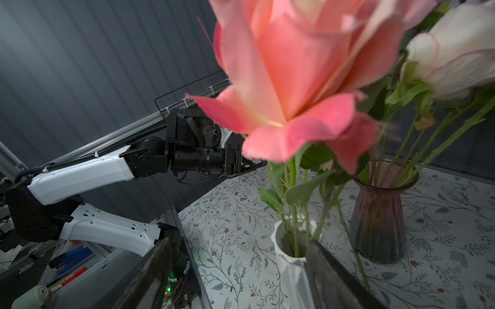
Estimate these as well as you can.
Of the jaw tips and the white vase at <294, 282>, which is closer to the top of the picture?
The jaw tips are closer to the top edge than the white vase at <294, 282>.
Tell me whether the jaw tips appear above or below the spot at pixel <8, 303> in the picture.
In the picture, the jaw tips are above the spot at pixel <8, 303>.
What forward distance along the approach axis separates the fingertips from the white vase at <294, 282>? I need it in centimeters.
Estimated 8 cm.
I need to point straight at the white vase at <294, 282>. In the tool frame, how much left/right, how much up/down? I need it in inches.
Go 3 in to the right and 7 in down.
